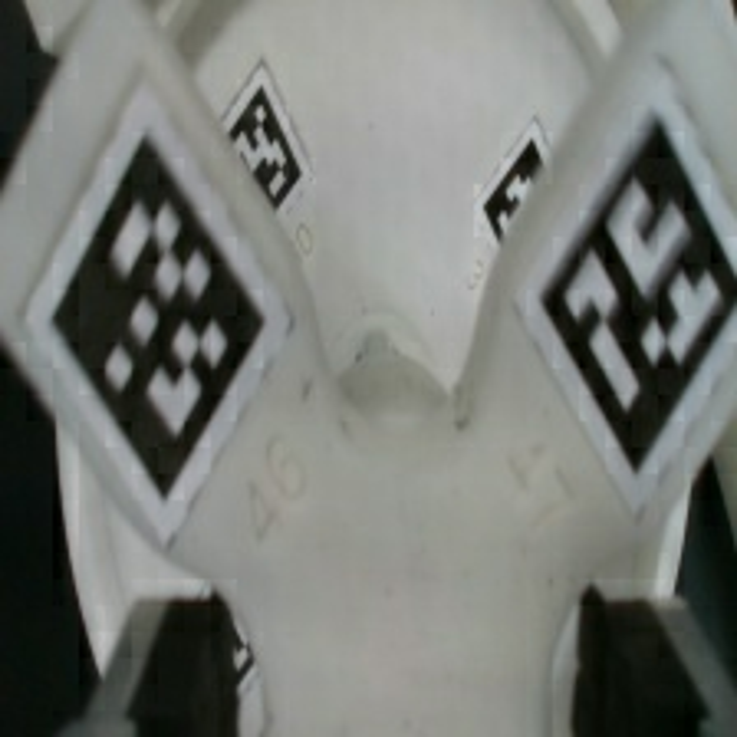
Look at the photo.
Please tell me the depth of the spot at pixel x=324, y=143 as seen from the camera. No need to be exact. 0.17 m.
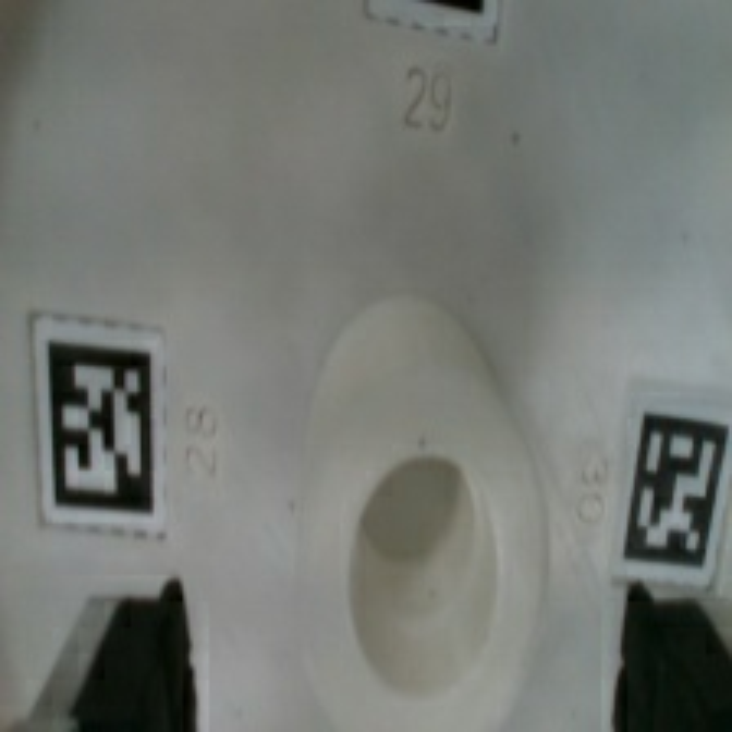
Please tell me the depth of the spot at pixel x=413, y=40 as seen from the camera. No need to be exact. 0.10 m.
